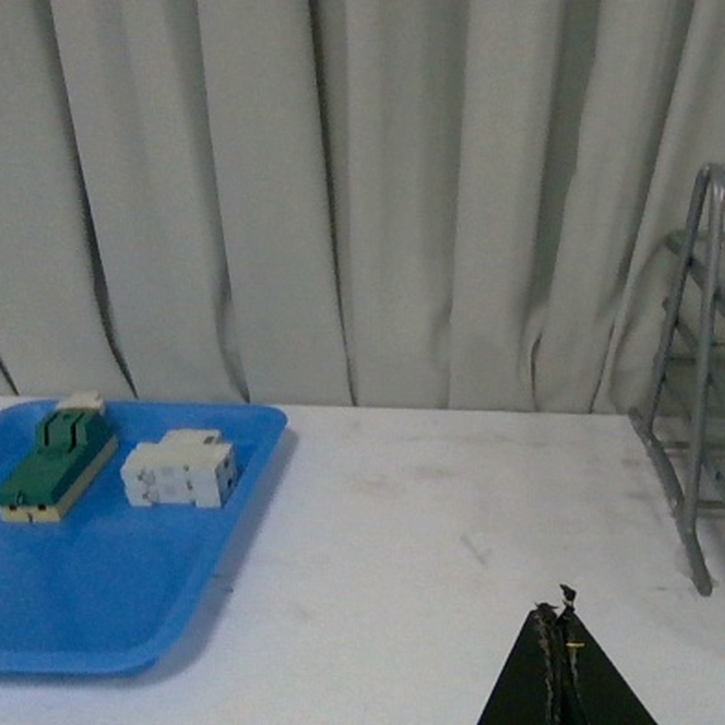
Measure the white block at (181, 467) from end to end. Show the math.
True size ≈ 8.0 cm
Endpoints: (124, 465), (235, 469)
Apparent size = √((235 − 124)² + (469 − 465)²) = 111 px
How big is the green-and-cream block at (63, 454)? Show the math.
True size ≈ 11.6 cm
Endpoints: (13, 523), (100, 406)
Apparent size = √((100 − 13)² + (523 − 406)²) = 146 px
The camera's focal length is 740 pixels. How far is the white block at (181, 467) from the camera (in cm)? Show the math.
Depth = focal length × true size ÷ apparent size = 740 × 8.0 ÷ 111 = 53.3 cm
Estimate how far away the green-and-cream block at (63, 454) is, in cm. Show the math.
Depth = focal length × true size ÷ apparent size = 740 × 11.6 ÷ 146 = 58.8 cm
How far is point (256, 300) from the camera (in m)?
0.652
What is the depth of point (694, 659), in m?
0.457
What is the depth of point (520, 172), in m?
0.583
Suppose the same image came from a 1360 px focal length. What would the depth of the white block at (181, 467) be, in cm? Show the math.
Depth = focal length × true size ÷ apparent size = 1360 × 8.0 ÷ 111 = 98.0 cm
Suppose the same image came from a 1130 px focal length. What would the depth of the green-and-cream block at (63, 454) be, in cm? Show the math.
Depth = focal length × true size ÷ apparent size = 1130 × 11.6 ÷ 146 = 89.8 cm
